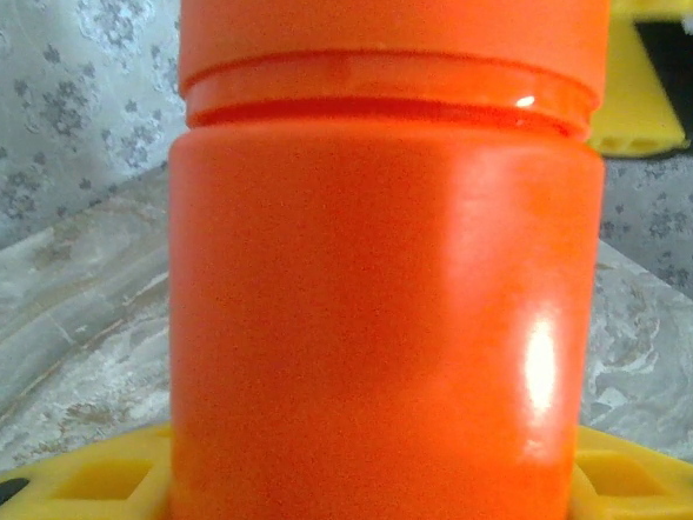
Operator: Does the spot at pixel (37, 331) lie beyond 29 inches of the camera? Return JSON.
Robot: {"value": false}
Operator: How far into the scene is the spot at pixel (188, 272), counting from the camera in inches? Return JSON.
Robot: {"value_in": 2.1}
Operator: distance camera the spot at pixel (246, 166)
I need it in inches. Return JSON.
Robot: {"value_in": 1.8}
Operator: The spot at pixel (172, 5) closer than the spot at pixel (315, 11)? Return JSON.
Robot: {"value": false}
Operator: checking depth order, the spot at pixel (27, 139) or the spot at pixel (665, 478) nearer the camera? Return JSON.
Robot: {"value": "spot at pixel (665, 478)"}
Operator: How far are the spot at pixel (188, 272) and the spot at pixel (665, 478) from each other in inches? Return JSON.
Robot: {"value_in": 2.6}
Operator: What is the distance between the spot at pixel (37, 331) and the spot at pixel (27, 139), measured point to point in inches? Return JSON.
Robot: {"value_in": 6.0}
